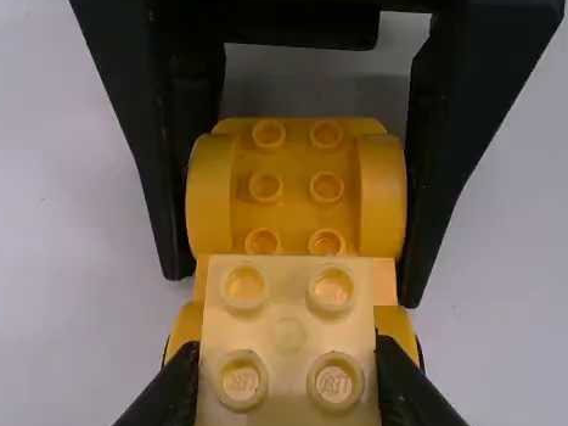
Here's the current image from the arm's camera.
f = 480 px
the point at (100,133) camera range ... 16cm
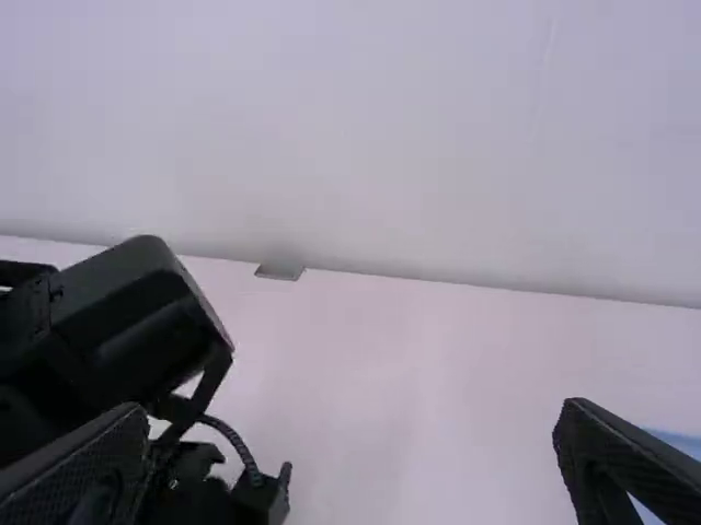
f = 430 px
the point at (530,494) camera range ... 33cm
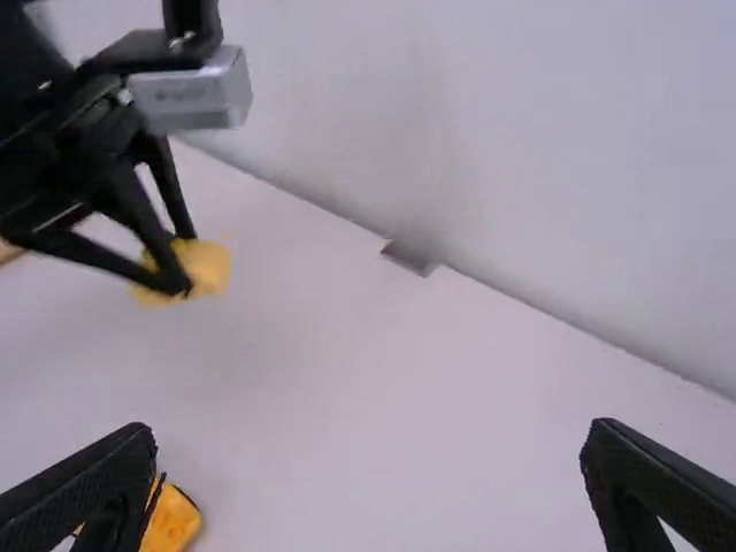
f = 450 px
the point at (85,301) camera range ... 46cm
